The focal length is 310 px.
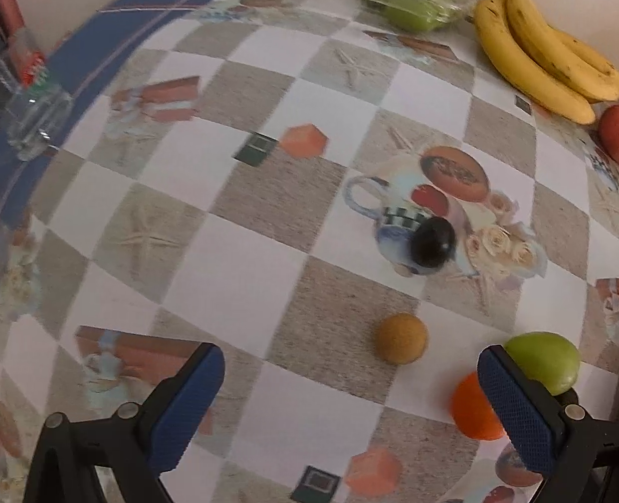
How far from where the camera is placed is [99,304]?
0.157 m

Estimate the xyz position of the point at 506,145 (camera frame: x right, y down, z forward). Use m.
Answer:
(0.152, -0.085, 0.194)

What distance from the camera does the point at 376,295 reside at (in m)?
0.161

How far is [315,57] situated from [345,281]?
18.3cm

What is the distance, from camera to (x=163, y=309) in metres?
0.158

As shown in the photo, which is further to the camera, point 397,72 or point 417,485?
point 397,72

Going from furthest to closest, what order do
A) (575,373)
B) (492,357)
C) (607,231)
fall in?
(607,231) → (575,373) → (492,357)

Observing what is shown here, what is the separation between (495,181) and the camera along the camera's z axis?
0.184m

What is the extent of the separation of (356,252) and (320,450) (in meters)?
0.110

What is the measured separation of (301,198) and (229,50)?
0.163m

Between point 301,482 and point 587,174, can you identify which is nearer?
point 301,482

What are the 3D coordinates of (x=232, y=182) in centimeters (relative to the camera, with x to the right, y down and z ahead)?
(-4.9, -4.2, 18.3)

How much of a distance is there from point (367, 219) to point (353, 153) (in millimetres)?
48

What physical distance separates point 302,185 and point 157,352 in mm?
129

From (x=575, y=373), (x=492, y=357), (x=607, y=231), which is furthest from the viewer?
(x=607, y=231)

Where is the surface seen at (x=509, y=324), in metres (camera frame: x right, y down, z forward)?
(0.120, 0.045, 0.154)

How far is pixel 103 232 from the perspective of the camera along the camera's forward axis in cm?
17.2

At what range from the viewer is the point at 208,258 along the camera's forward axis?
0.167 meters

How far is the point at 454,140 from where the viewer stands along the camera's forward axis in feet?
0.636

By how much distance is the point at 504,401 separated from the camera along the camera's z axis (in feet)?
0.249

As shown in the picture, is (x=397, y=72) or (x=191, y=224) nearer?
(x=191, y=224)

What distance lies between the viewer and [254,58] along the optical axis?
215 millimetres

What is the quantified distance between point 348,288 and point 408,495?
12.5 centimetres
